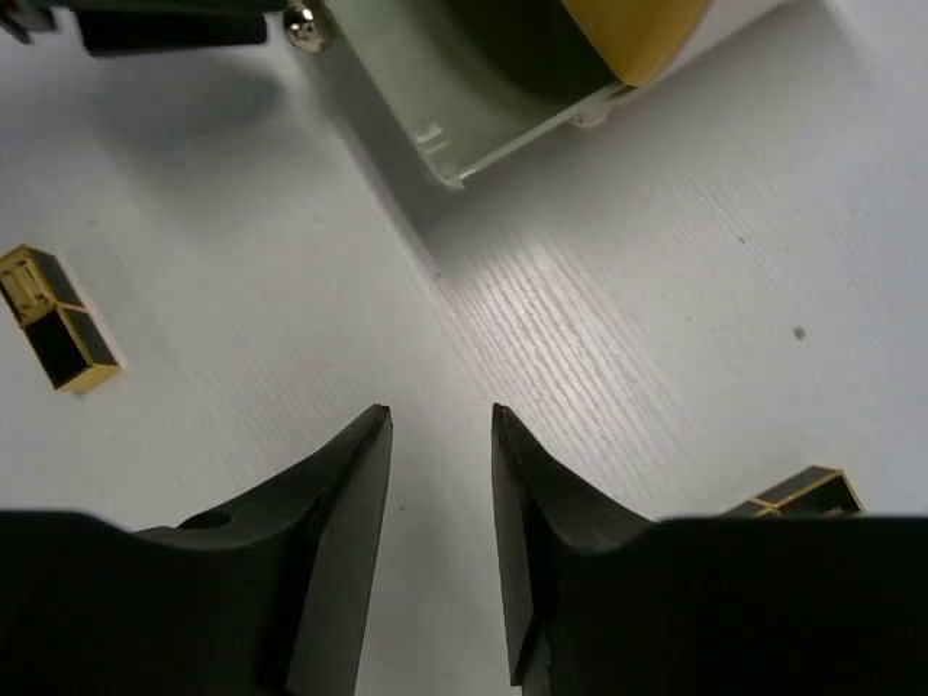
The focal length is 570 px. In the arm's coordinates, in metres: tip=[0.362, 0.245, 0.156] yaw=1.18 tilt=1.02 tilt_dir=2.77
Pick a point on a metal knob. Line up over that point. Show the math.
Metal knob: pixel (308, 25)
Spot straight below the gripper: (457, 424)
Gap right in the picture ≈ -0.065 m
Gap up in the picture ≈ 0.169 m
Picture right, in the arm's axes = (cos(yaw), sin(yaw)) = (cos(1.18), sin(1.18)) = (0.381, 0.925)
Picture up, in the arm's axes = (-sin(yaw), cos(yaw)) = (-0.925, 0.381)
Move = gap right · picture right + gap up · picture up = -0.065 · (0.381, 0.925) + 0.169 · (-0.925, 0.381) = (-0.181, 0.004) m
Target = tip + move = (0.362, 0.245) + (-0.181, 0.004) = (0.181, 0.249) m
Length of the move = √((-0.181)² + 0.004²) = 0.181 m
Lined up to begin with (within 0.02 m)? 0.181 ≥ 0.02, so no
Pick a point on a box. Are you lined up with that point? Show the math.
Box: pixel (52, 318)
Spot straight below the gripper: (457, 424)
Gap right in the picture ≈ -0.200 m
Gap up in the picture ≈ 0.050 m
Picture right, in the arm's axes = (cos(yaw), sin(yaw)) = (cos(1.18), sin(1.18)) = (0.381, 0.925)
Picture up, in the arm's axes = (-sin(yaw), cos(yaw)) = (-0.925, 0.381)
Move = gap right · picture right + gap up · picture up = -0.200 · (0.381, 0.925) + 0.050 · (-0.925, 0.381) = (-0.122, -0.166) m
Target = tip + move = (0.362, 0.245) + (-0.122, -0.166) = (0.240, 0.079) m
Length of the move = √((-0.122)² + (-0.166)²) = 0.206 m
Lined up (within 0.02 m)? 0.206 ≥ 0.02, so no
